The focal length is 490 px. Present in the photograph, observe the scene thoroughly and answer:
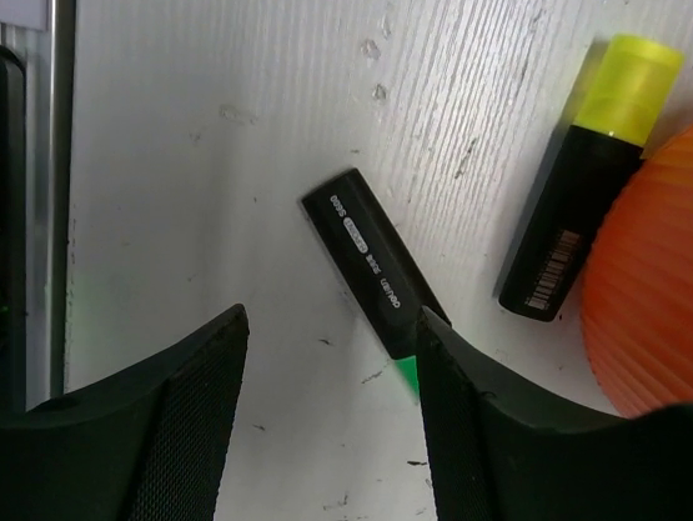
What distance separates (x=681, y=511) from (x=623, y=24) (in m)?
0.185

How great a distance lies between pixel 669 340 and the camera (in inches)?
5.07

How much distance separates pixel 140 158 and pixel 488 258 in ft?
0.455

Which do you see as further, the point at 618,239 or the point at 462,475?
the point at 618,239

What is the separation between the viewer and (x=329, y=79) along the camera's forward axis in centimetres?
17.4

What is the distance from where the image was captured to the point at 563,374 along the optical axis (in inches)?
8.36

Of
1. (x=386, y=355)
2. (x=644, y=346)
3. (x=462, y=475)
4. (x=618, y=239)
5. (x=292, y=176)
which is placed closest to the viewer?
(x=462, y=475)

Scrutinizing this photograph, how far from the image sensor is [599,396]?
216mm

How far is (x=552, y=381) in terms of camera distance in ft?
0.700

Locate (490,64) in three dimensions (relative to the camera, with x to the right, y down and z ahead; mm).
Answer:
(51, -70, 173)

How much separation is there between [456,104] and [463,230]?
0.048 m

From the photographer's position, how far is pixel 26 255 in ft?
0.619

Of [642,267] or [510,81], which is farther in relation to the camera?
[510,81]

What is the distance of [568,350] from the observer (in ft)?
0.686

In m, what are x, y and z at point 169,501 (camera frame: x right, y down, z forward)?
(-0.032, 0.043, 0.088)

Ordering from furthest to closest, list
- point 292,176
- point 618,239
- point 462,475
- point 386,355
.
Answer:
1. point 386,355
2. point 292,176
3. point 618,239
4. point 462,475

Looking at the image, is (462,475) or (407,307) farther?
(407,307)

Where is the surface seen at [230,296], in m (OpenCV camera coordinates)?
(-0.047, 0.015, 0.197)

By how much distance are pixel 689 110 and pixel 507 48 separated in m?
0.074

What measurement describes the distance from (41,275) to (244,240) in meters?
0.082

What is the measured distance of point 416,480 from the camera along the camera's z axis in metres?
0.228

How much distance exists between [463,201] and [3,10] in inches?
6.83

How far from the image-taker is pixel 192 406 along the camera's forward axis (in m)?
0.100
